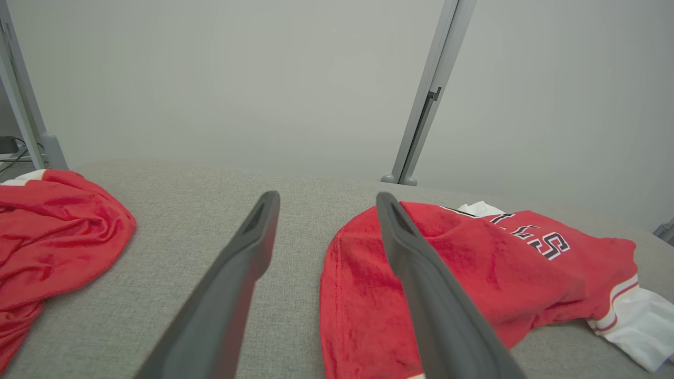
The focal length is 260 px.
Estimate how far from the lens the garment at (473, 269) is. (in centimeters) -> about 22 cm
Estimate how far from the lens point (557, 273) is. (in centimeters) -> about 21 cm
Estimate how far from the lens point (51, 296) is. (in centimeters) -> about 18 cm
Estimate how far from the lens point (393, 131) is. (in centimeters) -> about 70 cm
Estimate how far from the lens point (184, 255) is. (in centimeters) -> about 25 cm
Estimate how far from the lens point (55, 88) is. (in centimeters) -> about 63 cm
